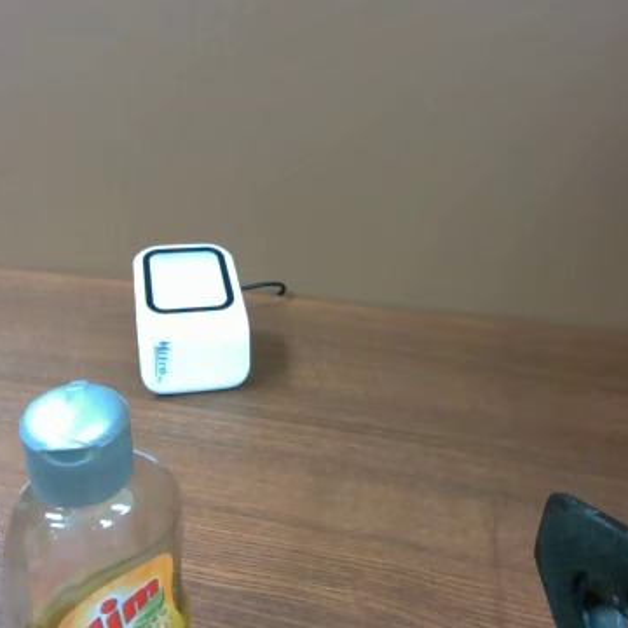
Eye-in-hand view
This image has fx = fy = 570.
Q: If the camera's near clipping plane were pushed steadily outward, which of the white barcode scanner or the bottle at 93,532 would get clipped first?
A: the bottle
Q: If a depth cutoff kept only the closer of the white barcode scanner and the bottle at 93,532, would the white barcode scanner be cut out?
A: yes
